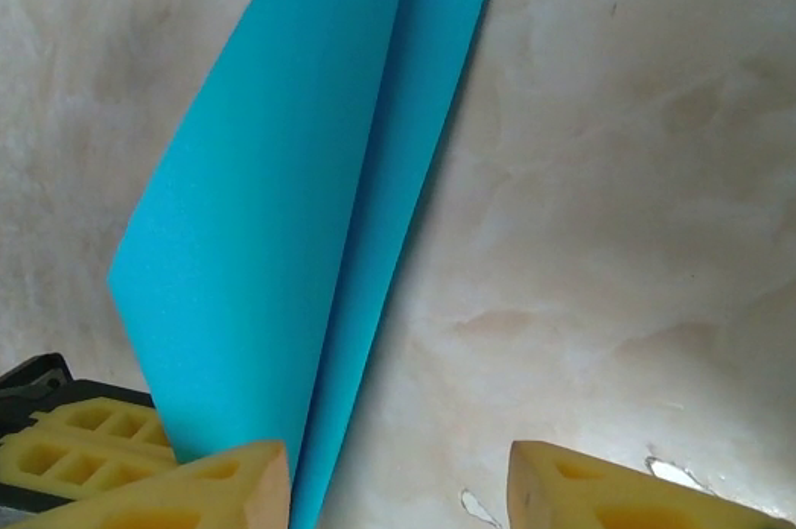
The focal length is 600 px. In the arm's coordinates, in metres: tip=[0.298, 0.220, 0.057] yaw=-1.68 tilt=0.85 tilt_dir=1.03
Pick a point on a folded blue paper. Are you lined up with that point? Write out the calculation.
Folded blue paper: pixel (274, 178)
Going straight down, the gripper lands at: (556, 392)
Error right in the picture ~ -0.041 m
Error up in the picture ~ 0.045 m
Picture right, in the arm's axes = (cos(yaw), sin(yaw)) = (cos(-1.68), sin(-1.68)) = (-0.109, -0.994)
Picture up, in the arm's axes = (-sin(yaw), cos(yaw)) = (0.994, -0.109)
Move = error right * picture right + error up * picture up = -0.041 * (-0.109, -0.994) + 0.045 * (0.994, -0.109) = (0.049, 0.036) m
Target = tip + move = (0.298, 0.220) + (0.049, 0.036) = (0.347, 0.256) m
Distance to move = sqrt(0.049**2 + 0.036**2) = 0.061 m
Lined up (within 0.02 m)? 0.061 >= 0.02, so no
